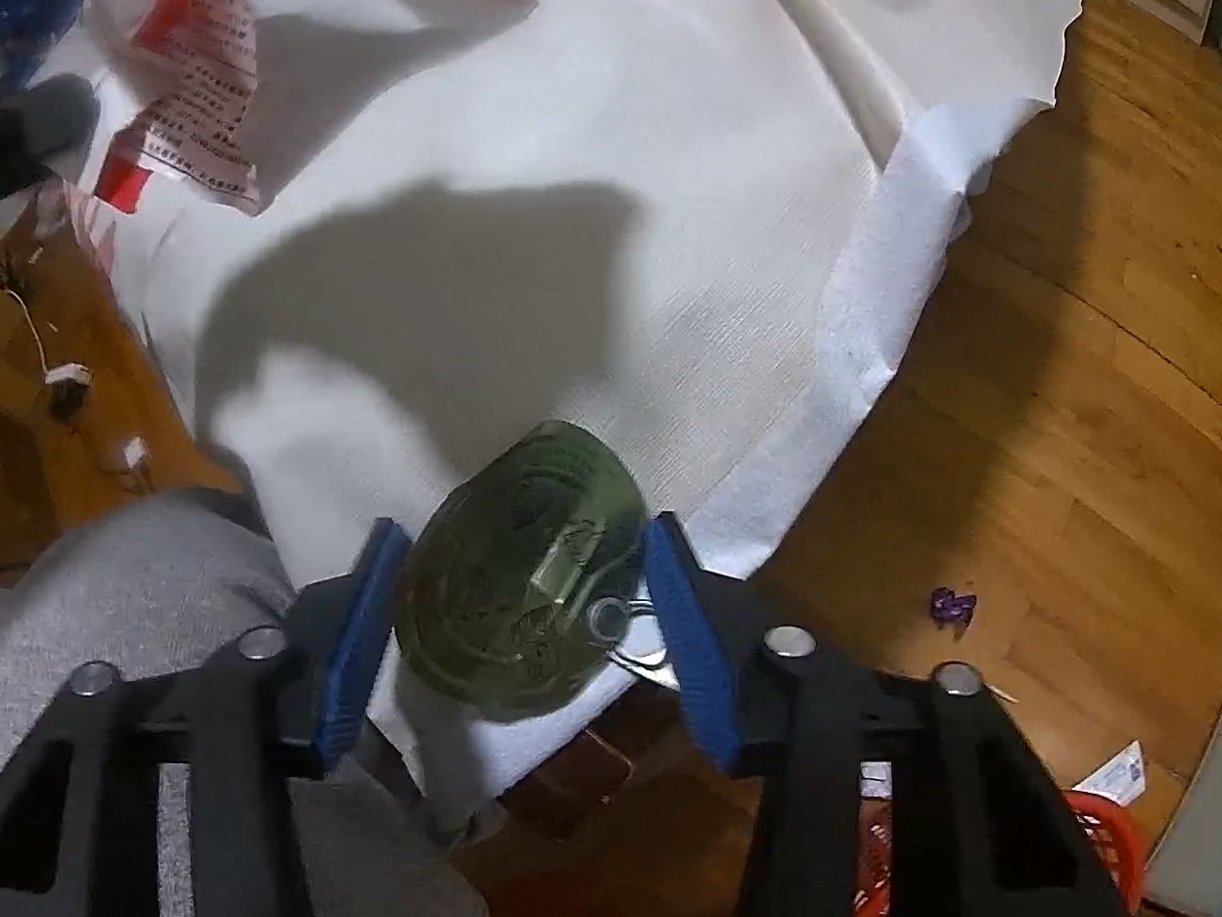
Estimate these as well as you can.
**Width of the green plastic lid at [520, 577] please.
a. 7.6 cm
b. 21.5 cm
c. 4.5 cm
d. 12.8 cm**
c

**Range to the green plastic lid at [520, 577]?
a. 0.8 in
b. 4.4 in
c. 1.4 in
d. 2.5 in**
b

